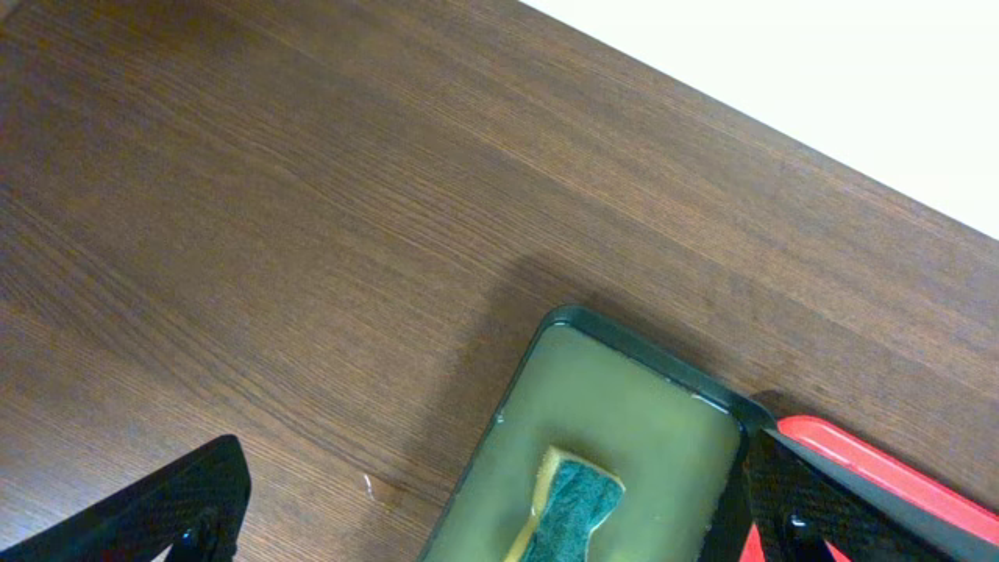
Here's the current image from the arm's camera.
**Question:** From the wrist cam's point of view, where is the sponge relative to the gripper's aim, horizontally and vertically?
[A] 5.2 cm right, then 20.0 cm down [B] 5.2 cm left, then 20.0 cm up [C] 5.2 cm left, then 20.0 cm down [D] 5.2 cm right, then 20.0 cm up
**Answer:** A

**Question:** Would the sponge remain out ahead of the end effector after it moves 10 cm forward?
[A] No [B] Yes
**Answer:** B

